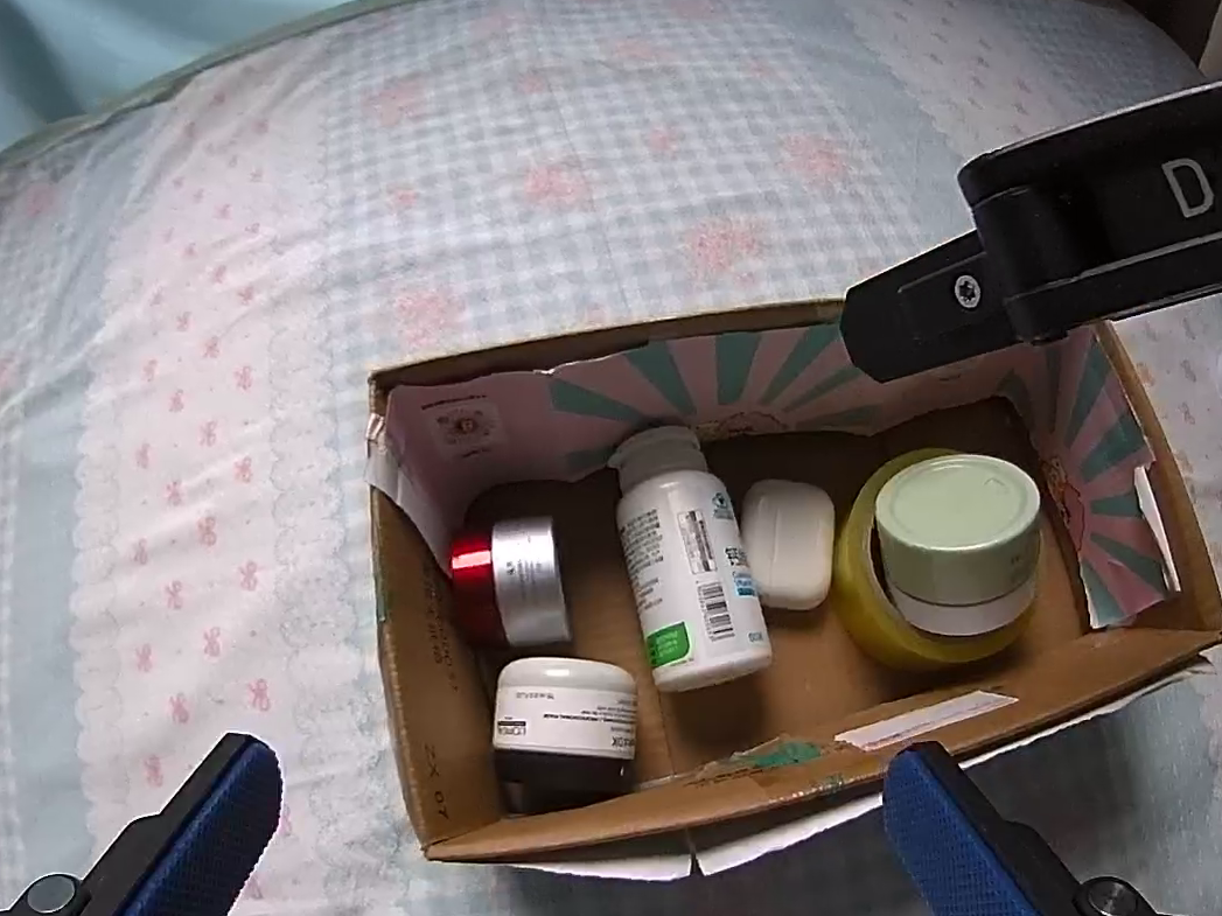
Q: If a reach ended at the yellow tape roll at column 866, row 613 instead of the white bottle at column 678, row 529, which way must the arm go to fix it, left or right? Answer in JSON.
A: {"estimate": "left"}
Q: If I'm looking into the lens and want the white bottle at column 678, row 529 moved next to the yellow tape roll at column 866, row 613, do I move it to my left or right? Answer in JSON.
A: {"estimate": "left"}
